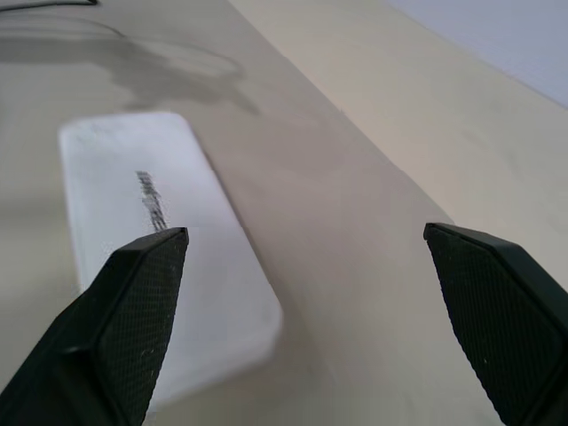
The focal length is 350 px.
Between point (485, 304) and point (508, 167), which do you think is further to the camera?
point (508, 167)

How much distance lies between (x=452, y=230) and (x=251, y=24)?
0.476m

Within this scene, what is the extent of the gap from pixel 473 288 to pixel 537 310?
0.017 meters

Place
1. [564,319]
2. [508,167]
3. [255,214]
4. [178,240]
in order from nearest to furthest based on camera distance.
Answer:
[564,319] < [178,240] < [255,214] < [508,167]

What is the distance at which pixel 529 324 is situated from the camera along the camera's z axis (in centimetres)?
6.2

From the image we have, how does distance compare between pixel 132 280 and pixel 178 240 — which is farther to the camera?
pixel 178 240

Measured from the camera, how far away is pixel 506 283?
6.7 centimetres

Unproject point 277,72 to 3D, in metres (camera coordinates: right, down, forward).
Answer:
(-0.002, -0.159, 0.396)

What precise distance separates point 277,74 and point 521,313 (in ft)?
1.233

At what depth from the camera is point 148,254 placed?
0.244ft

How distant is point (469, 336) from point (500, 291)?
0.016 metres

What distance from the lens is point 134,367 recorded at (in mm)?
65

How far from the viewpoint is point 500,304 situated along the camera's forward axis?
6.9 cm

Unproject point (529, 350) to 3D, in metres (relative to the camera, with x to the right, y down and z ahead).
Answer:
(0.045, 0.025, 0.062)

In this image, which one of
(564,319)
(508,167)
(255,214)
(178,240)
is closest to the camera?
(564,319)

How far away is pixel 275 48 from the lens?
43.9cm

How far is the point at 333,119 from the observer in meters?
0.351

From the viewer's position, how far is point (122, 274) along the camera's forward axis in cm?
6.7

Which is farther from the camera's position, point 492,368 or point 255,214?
point 255,214

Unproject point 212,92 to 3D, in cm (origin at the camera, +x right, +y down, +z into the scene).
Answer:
(-6.5, -11.7, 33.9)

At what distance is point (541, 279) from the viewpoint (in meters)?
0.065

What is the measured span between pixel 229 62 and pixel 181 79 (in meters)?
0.068
